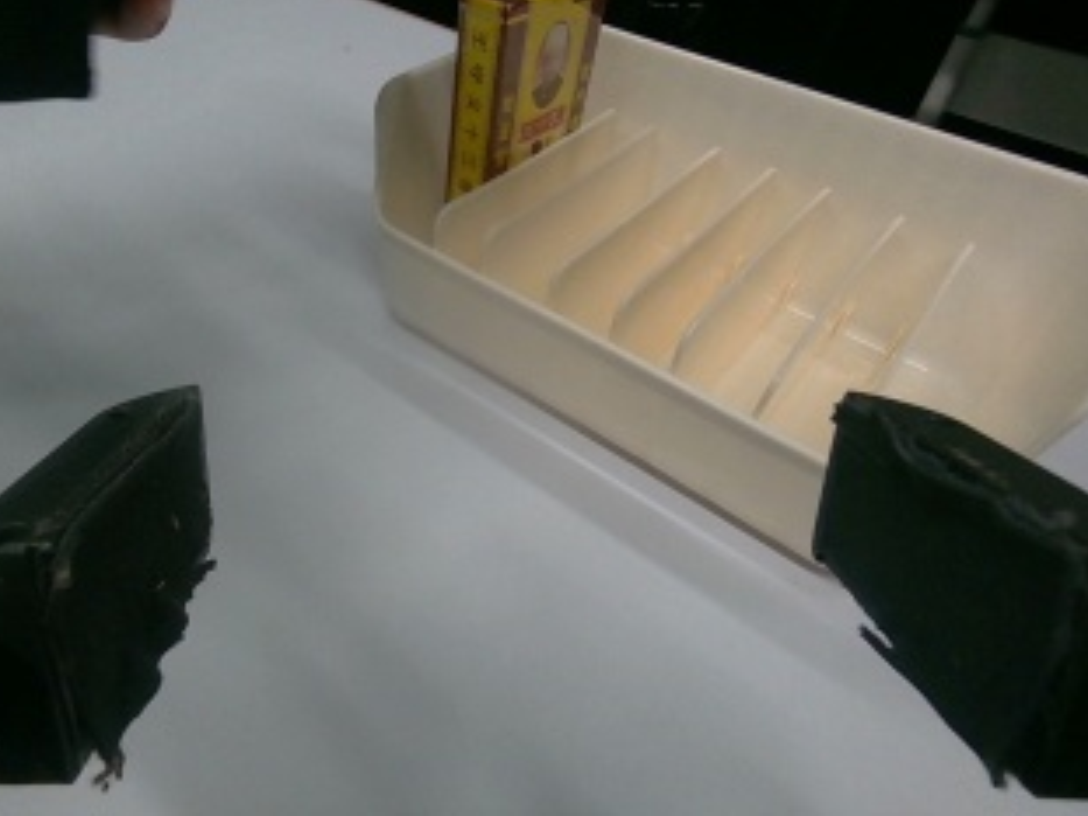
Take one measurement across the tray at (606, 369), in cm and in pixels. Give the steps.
Physical size ≈ 23.1 cm
Opposite edges: (377, 193), (1084, 415)
Size in pixels = √((1084 − 377)² + (415 − 193)²) = 741 px
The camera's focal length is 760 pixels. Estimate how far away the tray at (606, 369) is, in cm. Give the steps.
Depth = focal length × physical size ÷ size in pixels = 760 × 23.1 ÷ 741 = 23.7 cm
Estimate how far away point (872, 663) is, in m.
0.224
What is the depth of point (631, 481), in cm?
26.9
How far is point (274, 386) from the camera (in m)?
0.294
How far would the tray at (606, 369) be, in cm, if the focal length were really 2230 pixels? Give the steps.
Depth = focal length × physical size ÷ size in pixels = 2230 × 23.1 ÷ 741 = 69.5 cm
